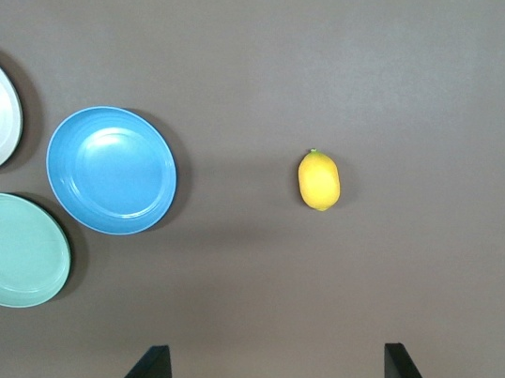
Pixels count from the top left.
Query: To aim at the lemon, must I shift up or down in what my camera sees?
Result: Up
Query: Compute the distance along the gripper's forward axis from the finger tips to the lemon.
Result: ~37.4 centimetres
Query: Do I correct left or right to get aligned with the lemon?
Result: Right
